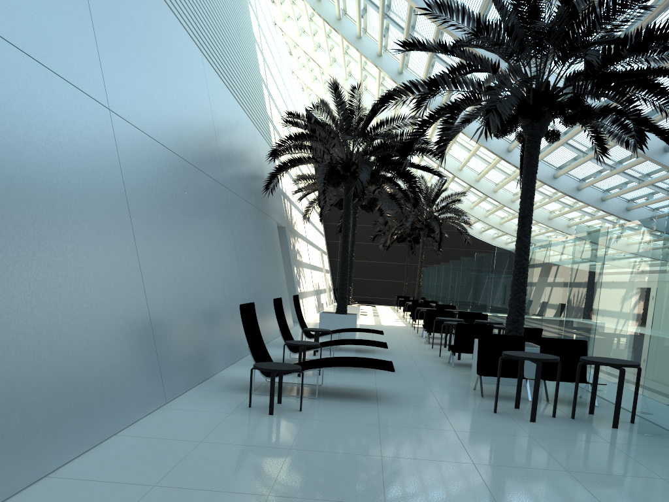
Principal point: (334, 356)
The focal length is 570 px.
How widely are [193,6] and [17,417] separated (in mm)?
9817

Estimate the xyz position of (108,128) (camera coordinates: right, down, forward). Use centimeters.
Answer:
(-241, -244, 609)

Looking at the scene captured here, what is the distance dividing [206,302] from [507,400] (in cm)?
471

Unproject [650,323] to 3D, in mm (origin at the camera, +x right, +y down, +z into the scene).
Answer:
(4140, -443, 7464)

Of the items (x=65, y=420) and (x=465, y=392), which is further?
(x=465, y=392)

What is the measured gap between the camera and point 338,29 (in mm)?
20283

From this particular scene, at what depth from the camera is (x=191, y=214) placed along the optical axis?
862 centimetres

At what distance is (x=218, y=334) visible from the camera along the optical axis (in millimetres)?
9149

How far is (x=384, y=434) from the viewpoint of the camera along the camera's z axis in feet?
19.2

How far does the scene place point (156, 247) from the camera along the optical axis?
6.97 metres

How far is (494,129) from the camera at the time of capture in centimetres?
793

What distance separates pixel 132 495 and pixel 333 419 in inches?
111

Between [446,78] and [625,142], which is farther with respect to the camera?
[625,142]

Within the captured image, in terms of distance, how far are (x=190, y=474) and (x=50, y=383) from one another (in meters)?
1.27

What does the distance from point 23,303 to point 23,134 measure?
4.59 feet

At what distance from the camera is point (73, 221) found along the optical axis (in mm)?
5043

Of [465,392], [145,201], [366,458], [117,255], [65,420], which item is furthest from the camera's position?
[465,392]

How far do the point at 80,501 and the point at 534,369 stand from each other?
7.54 metres

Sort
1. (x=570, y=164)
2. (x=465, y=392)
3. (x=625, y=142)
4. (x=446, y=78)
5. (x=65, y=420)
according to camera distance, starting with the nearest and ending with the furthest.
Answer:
(x=65, y=420) → (x=465, y=392) → (x=446, y=78) → (x=625, y=142) → (x=570, y=164)

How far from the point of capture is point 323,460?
4.88 metres

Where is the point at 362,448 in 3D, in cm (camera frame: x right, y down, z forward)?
(26, 85, 530)

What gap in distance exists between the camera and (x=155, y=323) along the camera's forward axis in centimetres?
657

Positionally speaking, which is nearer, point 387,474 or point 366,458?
point 387,474
